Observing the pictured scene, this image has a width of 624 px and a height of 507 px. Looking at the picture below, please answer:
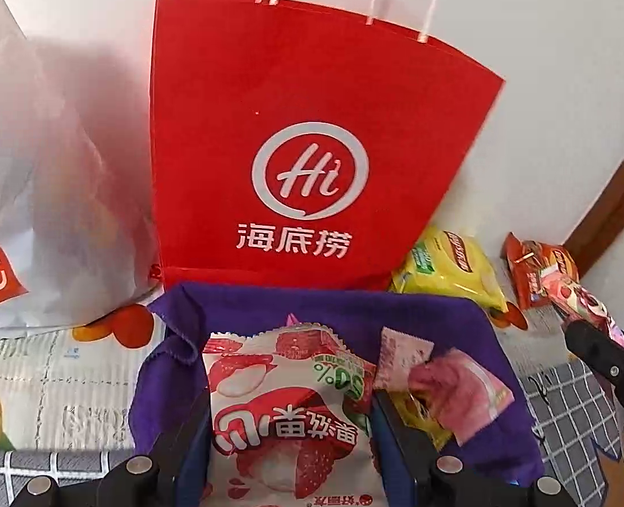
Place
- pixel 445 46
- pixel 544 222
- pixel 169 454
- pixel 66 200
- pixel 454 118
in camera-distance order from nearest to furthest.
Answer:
pixel 169 454, pixel 66 200, pixel 454 118, pixel 445 46, pixel 544 222

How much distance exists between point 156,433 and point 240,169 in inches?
7.44

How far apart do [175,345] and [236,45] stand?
0.216 meters

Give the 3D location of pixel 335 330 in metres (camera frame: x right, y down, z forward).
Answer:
(0.023, 0.075, 0.335)

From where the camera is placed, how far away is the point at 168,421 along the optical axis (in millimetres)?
205

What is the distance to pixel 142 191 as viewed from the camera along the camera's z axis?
1.035 feet

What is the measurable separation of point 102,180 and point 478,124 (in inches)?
11.42

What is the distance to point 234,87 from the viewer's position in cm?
19.4

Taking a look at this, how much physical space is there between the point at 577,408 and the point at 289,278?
415 millimetres

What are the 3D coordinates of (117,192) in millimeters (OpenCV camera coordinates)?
(-163, -57, 264)

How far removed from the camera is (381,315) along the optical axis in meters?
0.350

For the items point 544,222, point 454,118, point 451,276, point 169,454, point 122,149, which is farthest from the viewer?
point 544,222

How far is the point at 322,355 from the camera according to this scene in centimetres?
10.8

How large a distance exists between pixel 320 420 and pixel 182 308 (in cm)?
22.2

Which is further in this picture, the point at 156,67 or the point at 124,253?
the point at 124,253

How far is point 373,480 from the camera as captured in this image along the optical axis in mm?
83

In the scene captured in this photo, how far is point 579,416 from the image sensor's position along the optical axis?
328 mm

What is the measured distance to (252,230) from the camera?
0.914ft

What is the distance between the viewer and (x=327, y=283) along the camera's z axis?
0.331m

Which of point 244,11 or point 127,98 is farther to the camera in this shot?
point 127,98

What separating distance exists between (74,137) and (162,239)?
111 millimetres

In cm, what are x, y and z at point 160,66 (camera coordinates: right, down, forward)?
(-8.4, -11.3, 17.1)

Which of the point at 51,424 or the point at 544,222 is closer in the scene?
the point at 51,424
